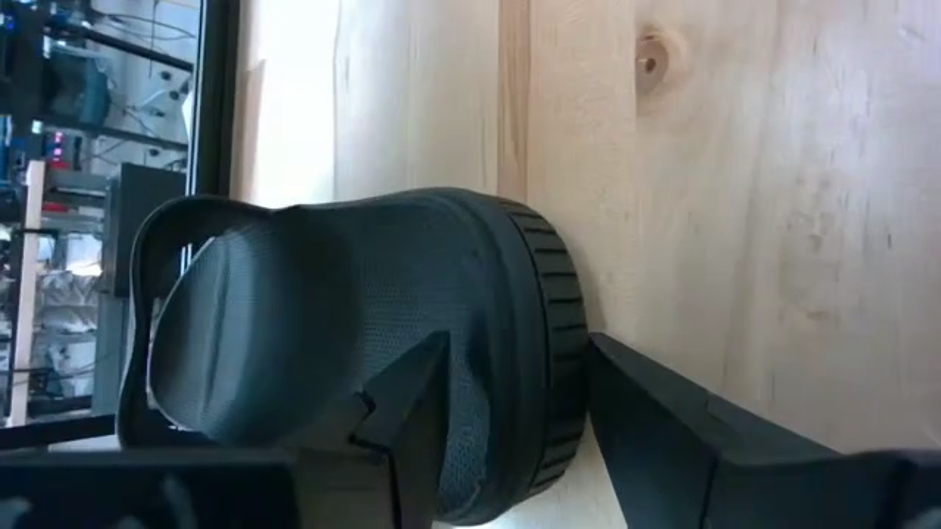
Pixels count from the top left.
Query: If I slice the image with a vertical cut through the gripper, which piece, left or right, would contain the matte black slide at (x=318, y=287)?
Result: Left.
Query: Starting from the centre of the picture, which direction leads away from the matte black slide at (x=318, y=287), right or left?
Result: Right.
